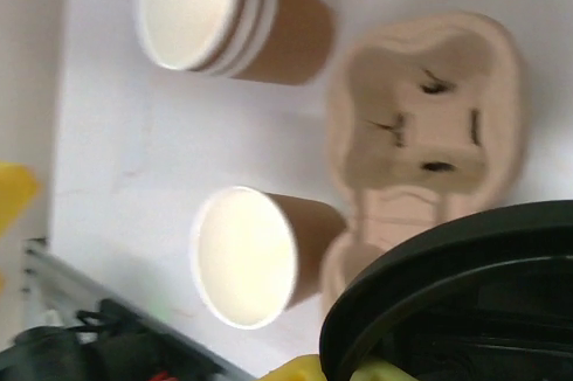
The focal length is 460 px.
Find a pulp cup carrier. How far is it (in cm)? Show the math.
Pixel: (429, 113)
Edges: (330, 160), (520, 167)
Span in the image = sqrt((520 - 330)**2 + (167 - 160)**2) = 190 px
Physical span ~ 10.4 cm
Distance from the camera = focal length * physical span / span in the image = 460 * 10.4 / 190 = 25.2 cm
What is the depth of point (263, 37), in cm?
26.6
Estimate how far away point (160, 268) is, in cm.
48.0
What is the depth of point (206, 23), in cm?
25.3
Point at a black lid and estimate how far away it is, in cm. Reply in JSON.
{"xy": [523, 337], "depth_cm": 8.9}
